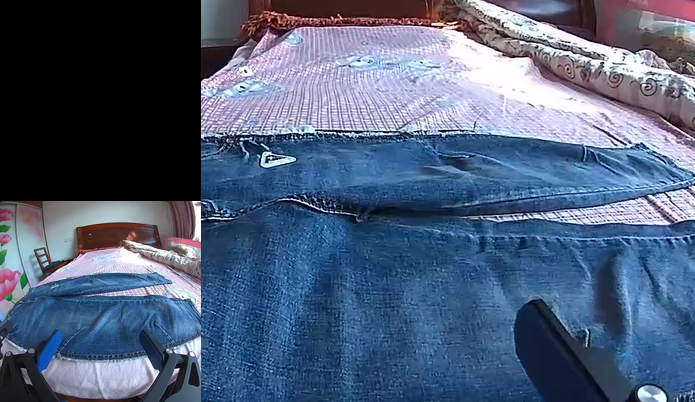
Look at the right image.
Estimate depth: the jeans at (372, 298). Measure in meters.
0.253 meters.
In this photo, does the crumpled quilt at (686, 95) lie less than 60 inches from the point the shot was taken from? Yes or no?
Yes.
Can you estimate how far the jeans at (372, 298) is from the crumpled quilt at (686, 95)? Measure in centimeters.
86.5 centimeters.
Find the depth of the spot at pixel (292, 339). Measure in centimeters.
20.9 centimeters.
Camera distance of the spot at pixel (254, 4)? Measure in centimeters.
156.7 centimeters.
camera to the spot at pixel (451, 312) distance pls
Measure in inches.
10.0 inches.
